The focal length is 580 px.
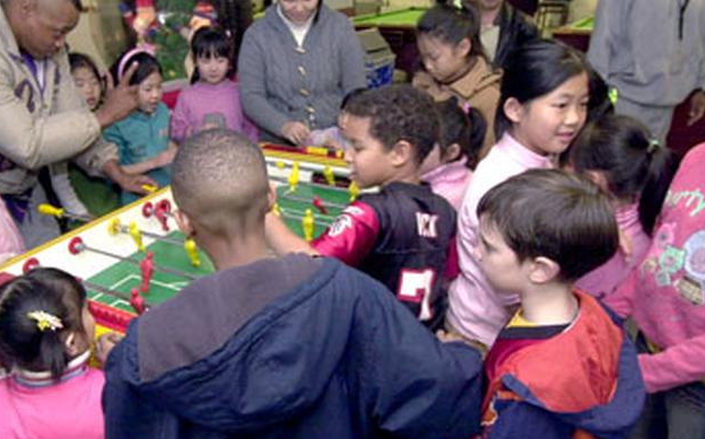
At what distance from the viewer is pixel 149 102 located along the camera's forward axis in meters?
2.60

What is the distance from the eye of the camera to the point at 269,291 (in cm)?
77

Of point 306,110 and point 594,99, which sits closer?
point 594,99

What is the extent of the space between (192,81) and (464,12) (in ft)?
4.77

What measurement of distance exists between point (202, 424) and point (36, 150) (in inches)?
61.0

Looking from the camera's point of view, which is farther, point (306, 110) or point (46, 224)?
point (306, 110)

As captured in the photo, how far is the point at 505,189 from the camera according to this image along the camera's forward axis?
1115mm

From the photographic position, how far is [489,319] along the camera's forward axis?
148cm

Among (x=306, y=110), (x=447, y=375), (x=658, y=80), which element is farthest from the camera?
(x=658, y=80)

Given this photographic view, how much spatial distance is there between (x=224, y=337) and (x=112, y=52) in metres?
3.43

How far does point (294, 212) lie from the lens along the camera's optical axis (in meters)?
2.02

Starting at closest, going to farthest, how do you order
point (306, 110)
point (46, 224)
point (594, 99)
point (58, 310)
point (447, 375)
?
point (447, 375)
point (58, 310)
point (594, 99)
point (46, 224)
point (306, 110)

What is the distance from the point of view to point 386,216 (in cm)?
142

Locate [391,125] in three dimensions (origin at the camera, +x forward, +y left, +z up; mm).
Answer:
(1510, -100, 245)

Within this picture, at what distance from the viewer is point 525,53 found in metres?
1.53

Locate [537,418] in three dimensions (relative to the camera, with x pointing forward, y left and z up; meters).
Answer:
(0.97, -0.30, -0.33)

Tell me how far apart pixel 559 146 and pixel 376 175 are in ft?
1.58

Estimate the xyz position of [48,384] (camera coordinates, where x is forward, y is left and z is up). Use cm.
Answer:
(109, 59, -32)

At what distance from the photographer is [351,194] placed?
2.13 meters

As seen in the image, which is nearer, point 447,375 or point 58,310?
point 447,375

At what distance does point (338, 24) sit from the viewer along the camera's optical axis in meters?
2.74

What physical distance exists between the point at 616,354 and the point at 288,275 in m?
0.64

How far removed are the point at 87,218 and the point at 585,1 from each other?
11.2 metres
